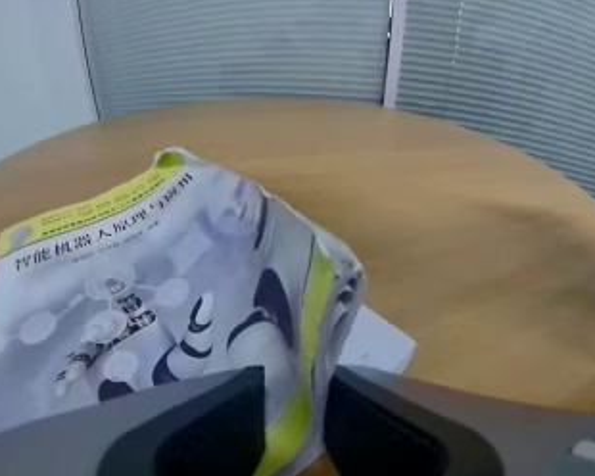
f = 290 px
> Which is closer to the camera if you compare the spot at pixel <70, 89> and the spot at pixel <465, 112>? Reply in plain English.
It looks like the spot at pixel <465, 112> is nearer.
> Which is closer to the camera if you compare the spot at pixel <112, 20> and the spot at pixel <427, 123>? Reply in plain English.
It looks like the spot at pixel <427, 123> is nearer.
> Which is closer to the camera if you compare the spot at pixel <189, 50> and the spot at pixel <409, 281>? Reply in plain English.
It looks like the spot at pixel <409, 281> is nearer.
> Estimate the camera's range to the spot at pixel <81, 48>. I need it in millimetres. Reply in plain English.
It's about 807 mm away.
